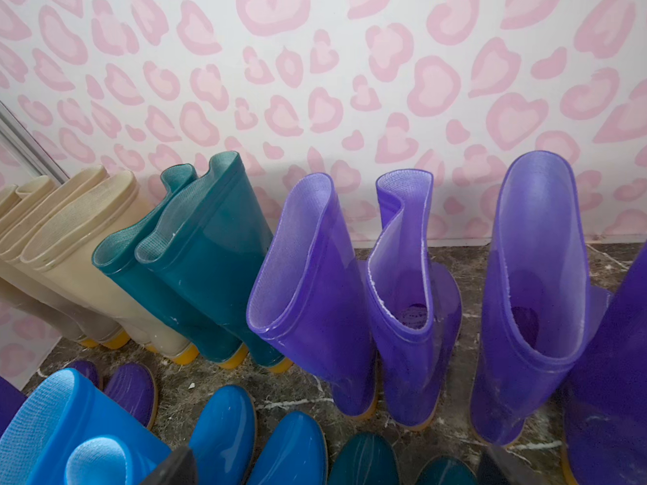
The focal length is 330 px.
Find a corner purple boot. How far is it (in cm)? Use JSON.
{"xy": [430, 325], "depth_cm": 19.6}
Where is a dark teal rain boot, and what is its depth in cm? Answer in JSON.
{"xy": [205, 248], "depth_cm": 34.2}
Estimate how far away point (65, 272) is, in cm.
37.9
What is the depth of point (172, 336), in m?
0.515
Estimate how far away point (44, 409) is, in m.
0.224
